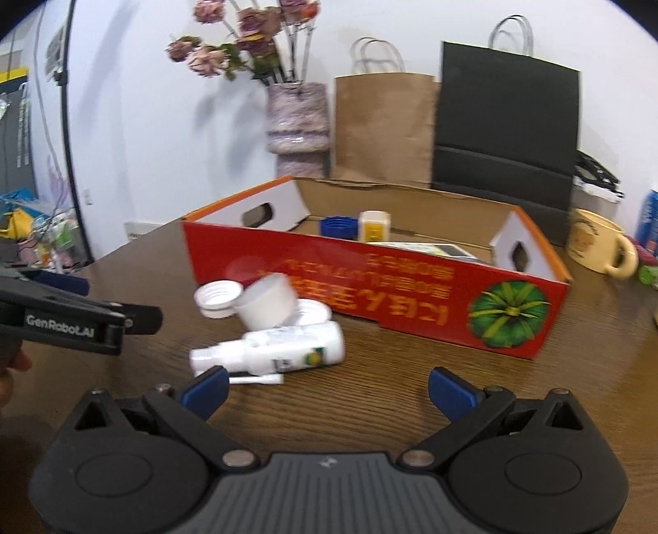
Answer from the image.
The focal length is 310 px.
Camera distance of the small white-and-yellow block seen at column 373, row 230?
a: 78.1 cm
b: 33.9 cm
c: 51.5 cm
b: 33.9 cm
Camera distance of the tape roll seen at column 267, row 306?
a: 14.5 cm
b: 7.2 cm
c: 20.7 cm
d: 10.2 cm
c: 20.7 cm
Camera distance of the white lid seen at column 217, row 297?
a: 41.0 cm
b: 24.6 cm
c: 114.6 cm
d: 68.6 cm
b: 24.6 cm
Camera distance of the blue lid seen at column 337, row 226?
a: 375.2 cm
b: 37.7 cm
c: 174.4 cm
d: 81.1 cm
b: 37.7 cm
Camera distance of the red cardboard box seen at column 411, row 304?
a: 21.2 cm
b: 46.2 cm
a: 21.2 cm
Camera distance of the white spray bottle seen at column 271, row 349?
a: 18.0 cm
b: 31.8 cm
a: 18.0 cm
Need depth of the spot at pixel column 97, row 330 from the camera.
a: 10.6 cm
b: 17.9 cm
a: 10.6 cm
